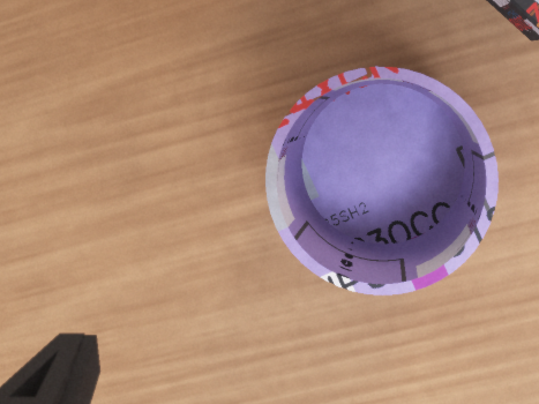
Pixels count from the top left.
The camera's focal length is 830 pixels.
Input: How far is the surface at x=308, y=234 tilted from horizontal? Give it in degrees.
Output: 86
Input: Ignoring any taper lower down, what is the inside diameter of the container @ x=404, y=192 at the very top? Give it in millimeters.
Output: 57
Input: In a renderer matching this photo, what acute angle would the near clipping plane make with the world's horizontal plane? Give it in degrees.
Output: 13
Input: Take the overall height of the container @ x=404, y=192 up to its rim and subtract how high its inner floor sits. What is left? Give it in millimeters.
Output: 38
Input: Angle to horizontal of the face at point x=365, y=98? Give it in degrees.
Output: 0
